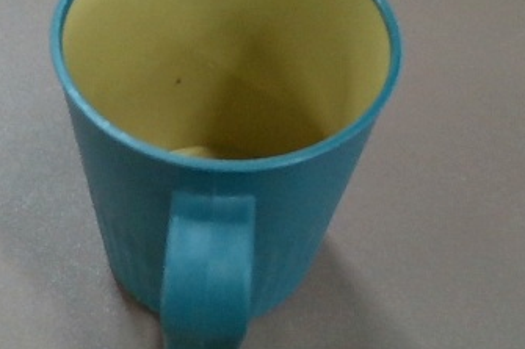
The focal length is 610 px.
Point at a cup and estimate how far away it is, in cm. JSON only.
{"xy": [226, 53], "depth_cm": 20.3}
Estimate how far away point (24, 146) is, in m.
0.24
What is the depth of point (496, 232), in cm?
22.9
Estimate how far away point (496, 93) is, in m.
0.27
